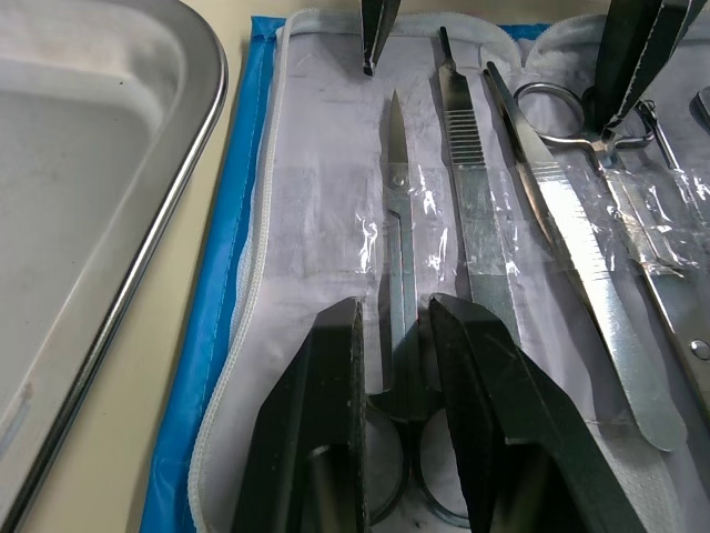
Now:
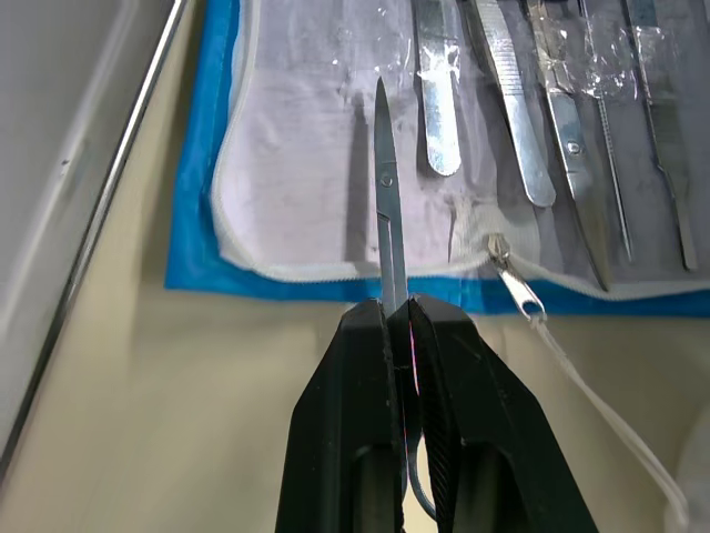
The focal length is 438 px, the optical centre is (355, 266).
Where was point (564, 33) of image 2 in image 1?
[652, 190]
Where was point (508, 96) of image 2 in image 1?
[592, 281]
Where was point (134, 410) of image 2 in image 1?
out of view
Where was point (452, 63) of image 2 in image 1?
[507, 245]
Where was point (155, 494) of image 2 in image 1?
out of view
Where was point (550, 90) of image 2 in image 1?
[649, 266]
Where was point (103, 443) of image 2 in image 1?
out of view
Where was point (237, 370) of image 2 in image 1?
out of view
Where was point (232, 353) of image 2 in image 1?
out of view
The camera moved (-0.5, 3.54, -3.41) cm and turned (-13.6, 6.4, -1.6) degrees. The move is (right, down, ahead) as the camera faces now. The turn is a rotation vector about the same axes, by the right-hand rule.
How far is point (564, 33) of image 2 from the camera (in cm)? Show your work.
Match in image 1: (652, 190)
Lens distortion: small
Corrected for the turn = (652, 190) rotated by (13.6, -6.4, 1.6) degrees = (606, 93)
Disparity in y = 93 − 33 = 60 px
Pixels from centre = 93 − 266 = -173 px
Depth = (focal length × move down − pixels from centre × move ahead) ÷ disparity = (438 × 3.54 − (-173) × (-3.41)) ÷ 60 = (1550.52 − 589.93) ÷ 60 = 960.59 ÷ 60 = 16.0 cm
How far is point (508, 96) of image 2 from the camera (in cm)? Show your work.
Match in image 1: (592, 281)
Lens distortion: small
Corrected for the turn = (592, 281) rotated by (13.6, -6.4, 1.6) degrees = (537, 183)
Disparity in y = 183 − 96 = 87 px
Pixels from centre = 183 − 266 = -83 px
Depth = (focal length × move down − pixels from centre × move ahead) ÷ disparity = (438 × 3.54 − (-83) × (-3.41)) ÷ 87 = (1550.52 − 283.03) ÷ 87 = 1267.49 ÷ 87 = 14.6 cm
